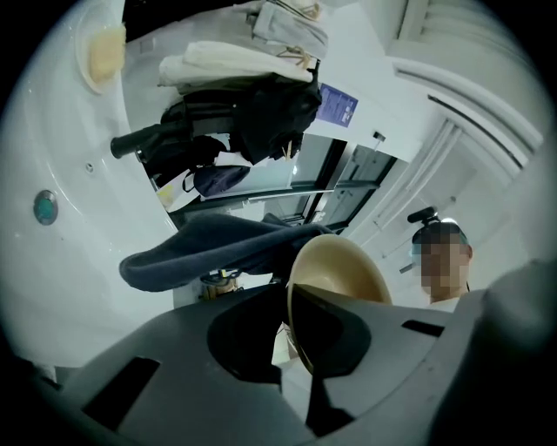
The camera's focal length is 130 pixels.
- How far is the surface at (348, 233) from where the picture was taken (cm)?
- about 417.7 centimeters
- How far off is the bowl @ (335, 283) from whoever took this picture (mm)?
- about 129 millimeters
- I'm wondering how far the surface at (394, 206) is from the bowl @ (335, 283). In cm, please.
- about 424.7 centimeters
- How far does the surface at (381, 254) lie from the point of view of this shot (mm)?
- about 3739 millimeters
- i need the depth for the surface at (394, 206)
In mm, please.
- about 3000 millimeters
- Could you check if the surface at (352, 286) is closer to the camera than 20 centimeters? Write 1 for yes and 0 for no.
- 1
